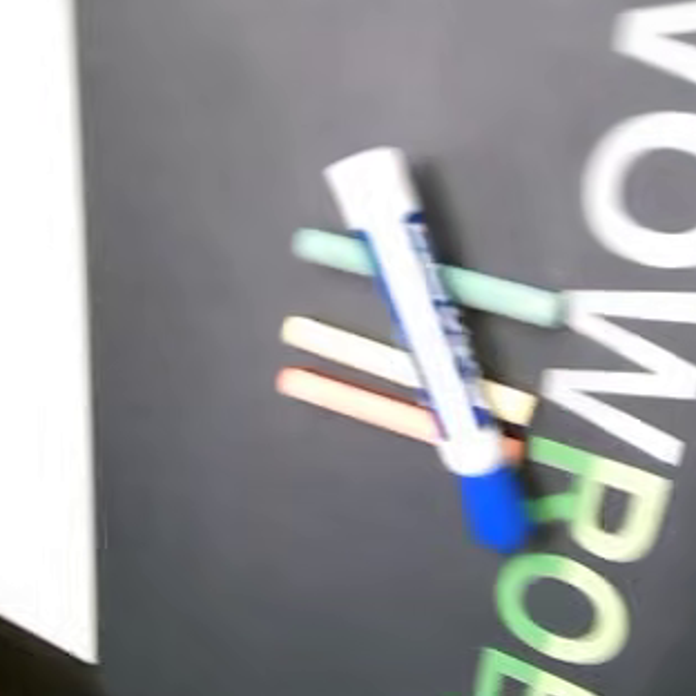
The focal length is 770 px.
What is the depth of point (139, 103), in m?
0.252
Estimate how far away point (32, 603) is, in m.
0.367
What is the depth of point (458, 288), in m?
0.220
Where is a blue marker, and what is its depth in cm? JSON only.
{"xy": [433, 344], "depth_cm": 21.1}
